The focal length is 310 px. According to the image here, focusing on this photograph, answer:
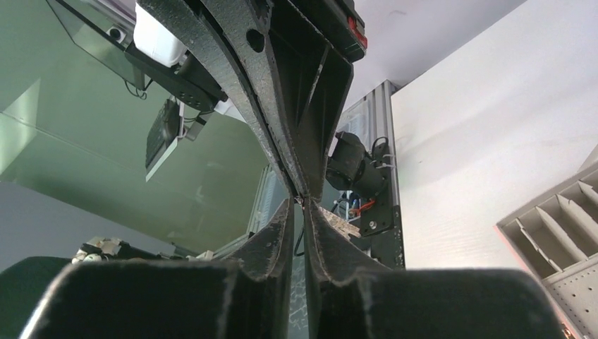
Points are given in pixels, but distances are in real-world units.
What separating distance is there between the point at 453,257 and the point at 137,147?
4.516ft

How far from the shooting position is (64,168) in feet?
5.004

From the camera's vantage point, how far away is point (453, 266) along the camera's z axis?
0.407 metres

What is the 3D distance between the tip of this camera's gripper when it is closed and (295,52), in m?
0.077

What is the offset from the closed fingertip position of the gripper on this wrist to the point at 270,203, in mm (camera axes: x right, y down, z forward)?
(-95, 90, 802)

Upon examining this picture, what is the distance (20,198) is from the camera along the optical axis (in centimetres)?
160.1

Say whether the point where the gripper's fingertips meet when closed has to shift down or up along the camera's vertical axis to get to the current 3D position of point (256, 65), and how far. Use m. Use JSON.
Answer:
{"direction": "up", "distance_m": 0.062}

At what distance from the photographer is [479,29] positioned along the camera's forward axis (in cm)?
62.7

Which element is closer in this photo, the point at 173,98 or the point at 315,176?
the point at 315,176

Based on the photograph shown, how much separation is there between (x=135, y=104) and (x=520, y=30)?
48.64 inches

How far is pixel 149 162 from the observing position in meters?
0.935

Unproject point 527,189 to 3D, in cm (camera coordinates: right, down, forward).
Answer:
(28.4, 2.5, 37.7)

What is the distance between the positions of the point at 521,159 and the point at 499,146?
0.041 m

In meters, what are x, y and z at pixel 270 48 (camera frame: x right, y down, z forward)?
(-0.013, -0.051, 0.129)

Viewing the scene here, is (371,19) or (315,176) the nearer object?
(315,176)

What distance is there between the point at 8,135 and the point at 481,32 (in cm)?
187.3

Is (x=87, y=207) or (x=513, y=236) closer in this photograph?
(x=513, y=236)

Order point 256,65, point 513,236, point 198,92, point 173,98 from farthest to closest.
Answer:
point 173,98 > point 198,92 > point 513,236 > point 256,65

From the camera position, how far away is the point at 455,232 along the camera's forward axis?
42.8cm

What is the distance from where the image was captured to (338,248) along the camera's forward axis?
3.42 inches

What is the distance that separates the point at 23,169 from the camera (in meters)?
1.563

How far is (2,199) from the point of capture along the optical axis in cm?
155.8

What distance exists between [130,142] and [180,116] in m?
0.807

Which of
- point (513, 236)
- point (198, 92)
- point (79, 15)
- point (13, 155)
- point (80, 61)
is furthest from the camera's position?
point (13, 155)

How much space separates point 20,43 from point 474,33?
4.624ft

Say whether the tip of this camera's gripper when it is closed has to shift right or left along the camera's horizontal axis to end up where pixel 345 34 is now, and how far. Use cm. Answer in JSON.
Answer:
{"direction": "right", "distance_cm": 2.4}

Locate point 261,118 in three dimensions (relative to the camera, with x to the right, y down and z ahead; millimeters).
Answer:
(-19, -25, 146)
